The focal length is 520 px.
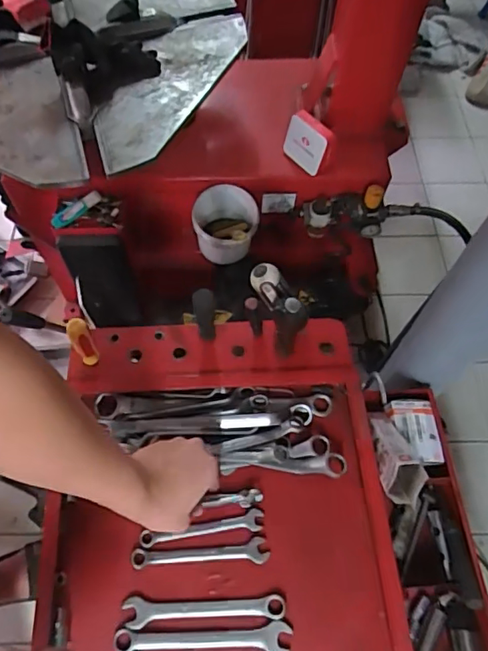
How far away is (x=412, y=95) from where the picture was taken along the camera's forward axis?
6.431ft

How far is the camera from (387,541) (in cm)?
59.2

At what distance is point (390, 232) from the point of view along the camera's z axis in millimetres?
1608

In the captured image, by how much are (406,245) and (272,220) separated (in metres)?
0.69

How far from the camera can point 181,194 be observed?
1026mm

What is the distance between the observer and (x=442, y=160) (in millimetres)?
1773

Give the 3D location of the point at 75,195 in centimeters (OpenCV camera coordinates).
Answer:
(-33.9, -26.2, 101.4)

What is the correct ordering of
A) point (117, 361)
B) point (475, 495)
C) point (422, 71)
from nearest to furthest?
point (117, 361)
point (475, 495)
point (422, 71)

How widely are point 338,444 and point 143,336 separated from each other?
10.66 inches

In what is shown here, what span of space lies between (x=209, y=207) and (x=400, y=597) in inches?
28.62

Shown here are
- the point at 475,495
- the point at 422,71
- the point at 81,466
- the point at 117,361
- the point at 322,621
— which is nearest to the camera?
the point at 81,466

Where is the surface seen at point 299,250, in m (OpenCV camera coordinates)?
(0.119, -0.166, 1.140)

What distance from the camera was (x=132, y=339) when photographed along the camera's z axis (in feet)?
2.16

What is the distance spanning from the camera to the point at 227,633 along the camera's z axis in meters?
0.56

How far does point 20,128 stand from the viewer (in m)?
0.81

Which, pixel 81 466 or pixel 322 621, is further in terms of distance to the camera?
pixel 322 621

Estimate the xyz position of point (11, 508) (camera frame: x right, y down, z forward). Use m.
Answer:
(-0.542, 0.421, 1.233)

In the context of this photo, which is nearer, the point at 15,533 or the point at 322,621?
the point at 322,621

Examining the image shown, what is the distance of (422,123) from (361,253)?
100.1 cm

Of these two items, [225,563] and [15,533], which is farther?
[15,533]

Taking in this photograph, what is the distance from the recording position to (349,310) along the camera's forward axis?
3.664ft

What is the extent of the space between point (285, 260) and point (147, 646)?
78.6cm

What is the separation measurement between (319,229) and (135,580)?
742 mm
